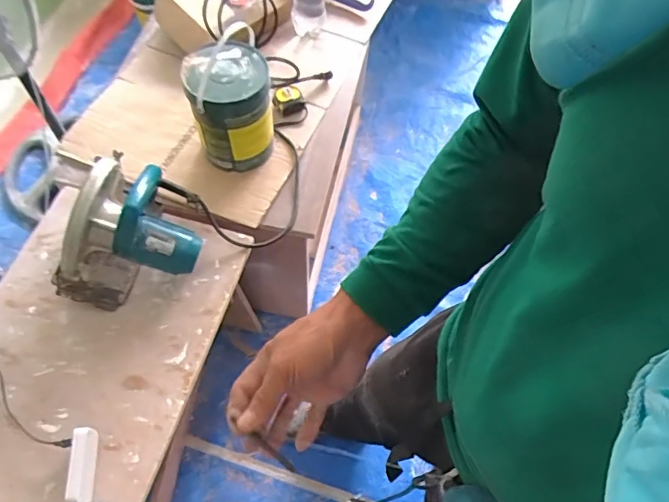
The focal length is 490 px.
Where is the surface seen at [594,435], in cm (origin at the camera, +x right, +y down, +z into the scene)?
(13.3, 9.5, 24.1)

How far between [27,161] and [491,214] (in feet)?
5.840

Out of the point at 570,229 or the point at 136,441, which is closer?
the point at 570,229

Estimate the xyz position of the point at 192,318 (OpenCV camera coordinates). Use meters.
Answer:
(-0.271, 0.130, 0.937)

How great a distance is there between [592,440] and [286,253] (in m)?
1.039

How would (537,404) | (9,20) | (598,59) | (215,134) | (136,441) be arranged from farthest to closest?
1. (9,20)
2. (215,134)
3. (136,441)
4. (537,404)
5. (598,59)

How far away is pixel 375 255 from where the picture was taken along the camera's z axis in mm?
461

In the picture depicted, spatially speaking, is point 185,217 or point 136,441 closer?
point 136,441

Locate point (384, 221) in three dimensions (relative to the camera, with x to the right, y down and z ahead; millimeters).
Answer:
(175, -98, 1697)

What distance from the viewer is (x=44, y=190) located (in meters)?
1.616

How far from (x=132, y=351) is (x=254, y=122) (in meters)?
0.521

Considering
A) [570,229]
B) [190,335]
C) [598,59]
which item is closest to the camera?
[598,59]

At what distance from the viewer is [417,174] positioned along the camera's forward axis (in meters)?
1.818

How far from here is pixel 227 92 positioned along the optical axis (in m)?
0.972

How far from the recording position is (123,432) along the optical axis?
0.828 metres

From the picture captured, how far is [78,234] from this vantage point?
2.745ft

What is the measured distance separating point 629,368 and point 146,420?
81.3 cm

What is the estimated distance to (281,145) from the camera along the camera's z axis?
3.843 feet

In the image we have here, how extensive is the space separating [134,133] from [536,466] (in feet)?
3.719

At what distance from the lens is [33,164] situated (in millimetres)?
1733

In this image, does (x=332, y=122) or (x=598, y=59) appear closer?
(x=598, y=59)

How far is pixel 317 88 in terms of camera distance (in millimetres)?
1275

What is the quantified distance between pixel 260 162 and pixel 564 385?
0.968 m
